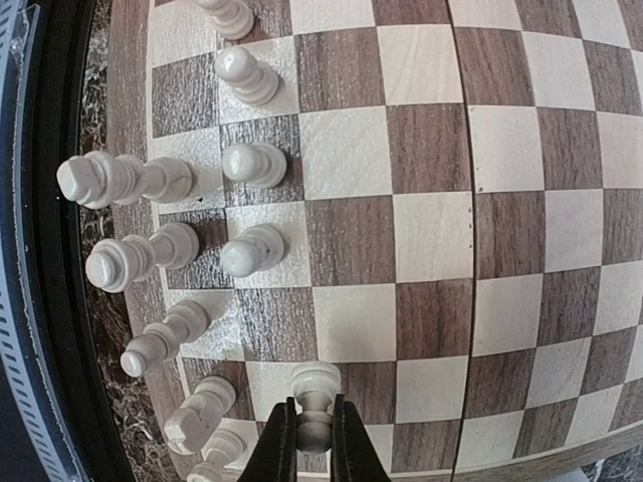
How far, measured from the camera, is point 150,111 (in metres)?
0.12

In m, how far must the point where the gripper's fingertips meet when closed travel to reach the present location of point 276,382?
0.04

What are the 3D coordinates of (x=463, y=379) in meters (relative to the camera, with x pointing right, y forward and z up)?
(0.059, 0.118, -0.054)

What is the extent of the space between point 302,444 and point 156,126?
4.78 inches

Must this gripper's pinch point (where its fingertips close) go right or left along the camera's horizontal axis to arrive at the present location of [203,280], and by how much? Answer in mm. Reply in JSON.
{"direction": "left", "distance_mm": 43}

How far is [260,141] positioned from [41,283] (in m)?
0.18

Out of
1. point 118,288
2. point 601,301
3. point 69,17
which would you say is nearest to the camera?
point 118,288

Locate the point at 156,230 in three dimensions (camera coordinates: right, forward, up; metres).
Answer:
(-0.062, 0.128, 0.004)

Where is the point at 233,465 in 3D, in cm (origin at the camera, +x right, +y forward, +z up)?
(-3.8, 14.1, -10.9)

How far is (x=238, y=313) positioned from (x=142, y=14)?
0.444 feet

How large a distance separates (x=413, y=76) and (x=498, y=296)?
84mm

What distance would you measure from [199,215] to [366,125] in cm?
6.9

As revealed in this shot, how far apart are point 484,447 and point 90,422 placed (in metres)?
0.24

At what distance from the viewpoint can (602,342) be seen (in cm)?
10.8

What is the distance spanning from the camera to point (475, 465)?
0.12m

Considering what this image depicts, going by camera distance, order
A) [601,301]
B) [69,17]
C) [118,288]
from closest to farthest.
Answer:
[118,288], [601,301], [69,17]

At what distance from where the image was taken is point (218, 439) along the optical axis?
0.432 feet

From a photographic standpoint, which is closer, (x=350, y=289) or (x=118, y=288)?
(x=118, y=288)

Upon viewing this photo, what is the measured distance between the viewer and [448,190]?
0.11m

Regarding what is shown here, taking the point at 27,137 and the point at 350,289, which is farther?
the point at 27,137

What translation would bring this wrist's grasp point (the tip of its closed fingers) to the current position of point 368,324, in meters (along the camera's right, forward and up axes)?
(0.020, 0.027, 0.022)

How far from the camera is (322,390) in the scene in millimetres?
94

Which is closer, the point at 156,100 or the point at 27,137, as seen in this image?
the point at 156,100

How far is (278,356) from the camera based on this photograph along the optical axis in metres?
0.13

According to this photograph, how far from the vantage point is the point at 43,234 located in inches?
6.56

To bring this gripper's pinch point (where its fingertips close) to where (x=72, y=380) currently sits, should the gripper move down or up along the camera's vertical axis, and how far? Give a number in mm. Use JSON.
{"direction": "down", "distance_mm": 42}

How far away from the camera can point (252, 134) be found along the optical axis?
11.7cm
